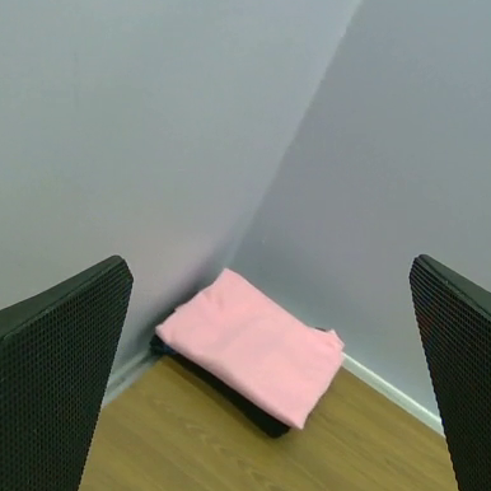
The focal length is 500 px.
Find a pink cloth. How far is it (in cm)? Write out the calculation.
Location: (277, 361)
Edges: (188, 301), (326, 388)
Span in pixels = sqrt((326 - 188)^2 + (388 - 301)^2) = 163 px
Real span ≈ 24.6 cm
Distance = focal length * real span / span in pixels = 500 * 24.6 / 163 = 75.5 cm
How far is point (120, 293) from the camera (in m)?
0.141
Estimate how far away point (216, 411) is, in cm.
68.0
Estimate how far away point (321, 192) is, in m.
0.876
